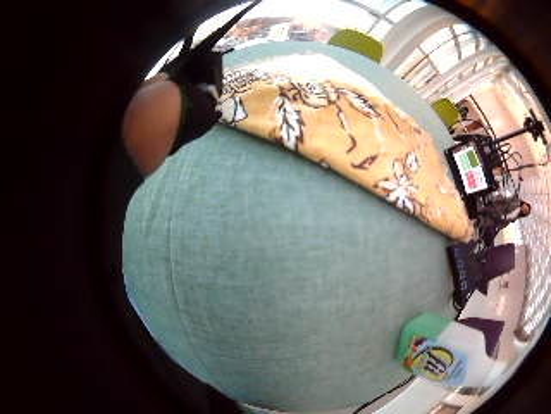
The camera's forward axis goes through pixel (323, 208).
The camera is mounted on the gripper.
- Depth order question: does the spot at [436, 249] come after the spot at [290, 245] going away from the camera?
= Yes.
